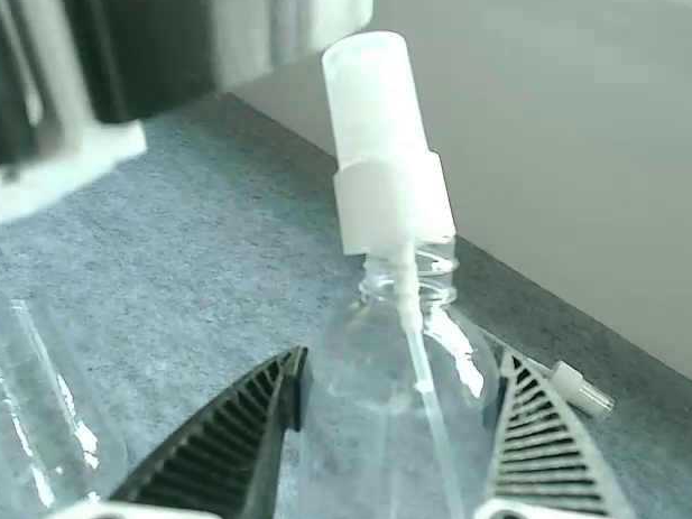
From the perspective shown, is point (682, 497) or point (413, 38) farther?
point (413, 38)

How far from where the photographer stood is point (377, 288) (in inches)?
4.02

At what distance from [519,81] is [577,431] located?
0.406m

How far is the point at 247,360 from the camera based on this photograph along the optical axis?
0.284 metres

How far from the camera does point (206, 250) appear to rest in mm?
360

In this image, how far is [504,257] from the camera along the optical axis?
486 millimetres

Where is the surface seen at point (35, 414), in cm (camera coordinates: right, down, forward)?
(-13.5, 6.7, 22.2)

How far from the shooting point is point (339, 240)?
42.9cm

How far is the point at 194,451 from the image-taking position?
3.49 inches

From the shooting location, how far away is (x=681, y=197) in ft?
1.260

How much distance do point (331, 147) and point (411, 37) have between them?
0.149 m

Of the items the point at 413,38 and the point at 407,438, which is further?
the point at 413,38

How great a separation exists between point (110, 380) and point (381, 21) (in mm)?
419

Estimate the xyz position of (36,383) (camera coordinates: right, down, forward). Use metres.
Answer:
(-0.141, 0.057, 0.234)

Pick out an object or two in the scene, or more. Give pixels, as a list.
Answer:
- clear bottle (377, 408)

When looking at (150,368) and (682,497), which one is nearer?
(150,368)

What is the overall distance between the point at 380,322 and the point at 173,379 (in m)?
0.188

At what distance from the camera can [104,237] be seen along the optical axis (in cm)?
33.8
